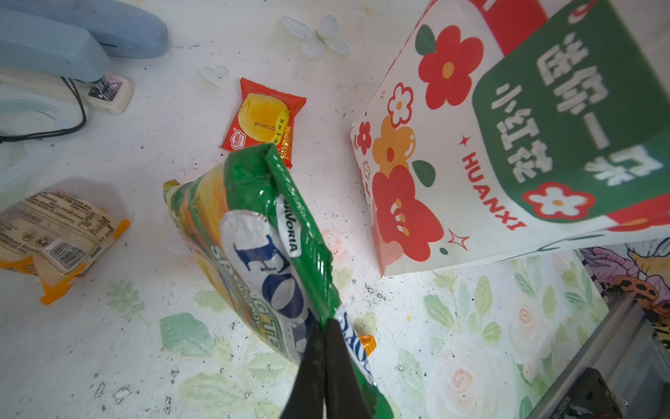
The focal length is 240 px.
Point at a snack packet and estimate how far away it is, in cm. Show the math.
Location: (261, 124)
Edge pixels: (236, 114), (292, 130)
Span in pixels = √((292 - 236)² + (130 - 114)²) = 58 px
Physical span ≈ 6.9 cm
Distance = focal length · physical span / span in pixels = 240 · 6.9 / 58 = 28.6 cm
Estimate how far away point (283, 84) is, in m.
0.340
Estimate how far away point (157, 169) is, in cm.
25.3
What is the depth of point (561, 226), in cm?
13.3
